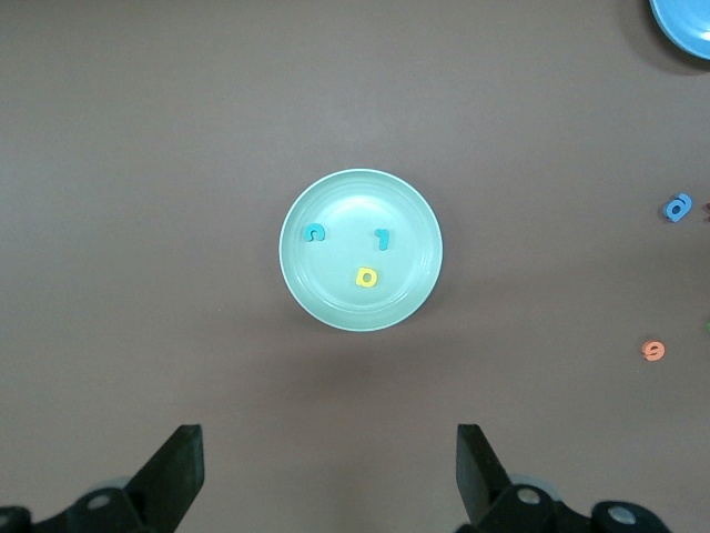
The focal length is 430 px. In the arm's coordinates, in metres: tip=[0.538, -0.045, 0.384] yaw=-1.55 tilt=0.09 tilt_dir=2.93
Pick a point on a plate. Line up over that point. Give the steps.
Plate: at (361, 249)
Going straight down, the gripper lands at: (356, 267)
Offset right in the image ≈ 0.005 m
Offset up in the image ≈ 0.022 m
Image right, in the arm's axes = (cos(yaw), sin(yaw)) = (cos(-1.55), sin(-1.55)) = (0.021, -1.000)
Image up, in the arm's axes = (-sin(yaw), cos(yaw)) = (1.000, 0.021)
Move = offset right × image right + offset up × image up = 0.005 × (0.021, -1.000) + 0.022 × (1.000, 0.021) = (0.022, -0.005) m
Target = tip + move = (0.538, -0.045) + (0.022, -0.005) = (0.560, -0.050) m
Length of the move = √(0.022² + (-0.005)²) = 0.023 m
Lined up to begin with (within 0.02 m)? 0.023 ≥ 0.02, so no
